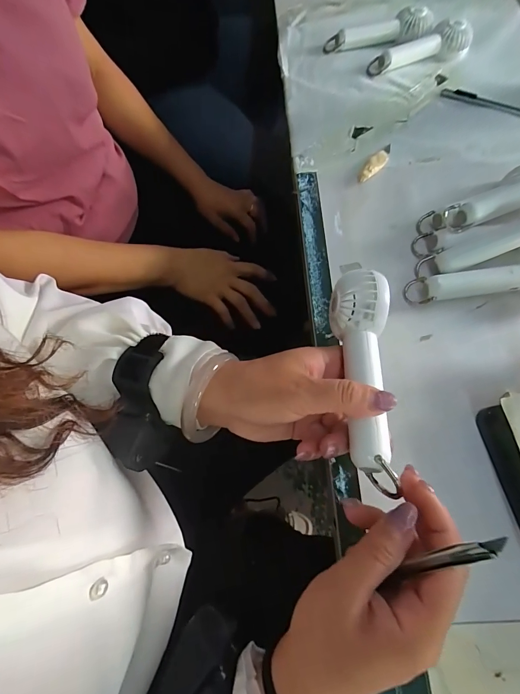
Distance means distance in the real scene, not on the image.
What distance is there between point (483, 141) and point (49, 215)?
0.55 meters

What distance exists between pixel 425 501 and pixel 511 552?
14.1cm

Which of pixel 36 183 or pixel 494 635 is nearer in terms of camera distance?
pixel 494 635

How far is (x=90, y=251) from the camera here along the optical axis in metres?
0.41

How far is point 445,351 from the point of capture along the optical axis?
332mm

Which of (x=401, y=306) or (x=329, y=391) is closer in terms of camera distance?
(x=329, y=391)

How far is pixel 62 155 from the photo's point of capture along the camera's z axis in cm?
37.7

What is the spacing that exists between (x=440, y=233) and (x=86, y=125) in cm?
43.0

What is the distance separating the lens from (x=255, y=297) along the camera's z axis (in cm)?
51.7

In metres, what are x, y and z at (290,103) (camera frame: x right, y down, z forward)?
(0.040, -0.327, 0.464)

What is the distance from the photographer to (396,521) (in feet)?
0.64

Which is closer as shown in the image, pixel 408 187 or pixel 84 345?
pixel 84 345

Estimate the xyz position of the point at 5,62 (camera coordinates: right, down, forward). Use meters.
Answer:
(-0.218, -0.243, 0.296)

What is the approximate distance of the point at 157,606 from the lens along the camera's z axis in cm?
26.4

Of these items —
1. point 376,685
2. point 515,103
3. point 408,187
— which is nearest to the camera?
point 376,685

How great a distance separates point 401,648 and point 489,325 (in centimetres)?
28.8

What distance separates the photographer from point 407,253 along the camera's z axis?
37.4 centimetres

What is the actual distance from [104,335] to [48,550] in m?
0.15

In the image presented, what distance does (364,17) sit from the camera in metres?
0.54

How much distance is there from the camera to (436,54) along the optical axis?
50.4 cm

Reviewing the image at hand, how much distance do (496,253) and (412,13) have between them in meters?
0.44

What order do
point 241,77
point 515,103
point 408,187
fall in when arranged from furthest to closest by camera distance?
point 241,77
point 515,103
point 408,187

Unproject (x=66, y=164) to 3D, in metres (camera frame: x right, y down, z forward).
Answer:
(-0.218, -0.206, 0.389)
